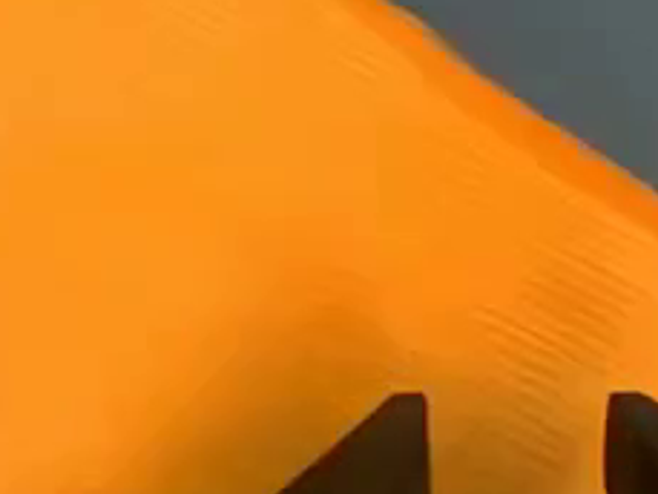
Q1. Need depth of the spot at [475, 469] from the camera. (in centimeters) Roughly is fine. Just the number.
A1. 12

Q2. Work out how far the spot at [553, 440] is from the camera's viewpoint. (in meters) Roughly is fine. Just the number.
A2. 0.12

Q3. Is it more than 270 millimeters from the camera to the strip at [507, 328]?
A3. No

